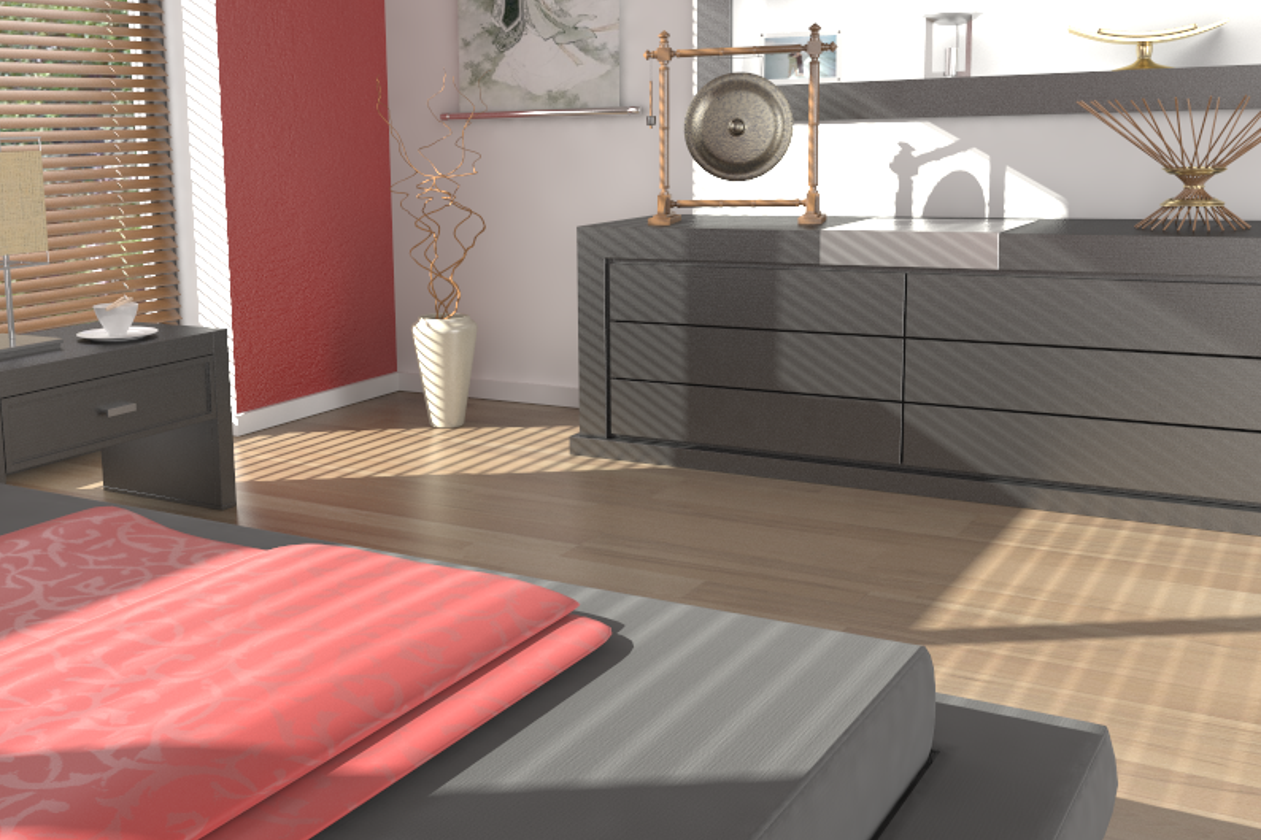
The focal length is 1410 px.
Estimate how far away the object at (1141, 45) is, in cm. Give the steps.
Endpoints: (1068, 30), (1223, 23)
Actual size ≈ 38.6 cm
Size in pixels = √((1223 - 1068)² + (30 - 23)²) = 155 px
Distance from the camera = focal length × actual size / size in pixels = 1410 × 38.6 / 155 = 351.1 cm
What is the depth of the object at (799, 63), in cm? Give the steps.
Endpoints: (763, 57), (837, 57)
Actual size ≈ 20.7 cm
Size in pixels = 837 - 763 = 74 px
Distance from the camera = focal length × actual size / size in pixels = 1410 × 20.7 / 74 = 394.4 cm
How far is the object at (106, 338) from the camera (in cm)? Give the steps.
Endpoints: (76, 337), (158, 331)
Actual size ≈ 18.6 cm
Size in pixels = √((158 - 76)² + (337 - 331)²) = 82 px
Distance from the camera = focal length × actual size / size in pixels = 1410 × 18.6 / 82 = 319.8 cm
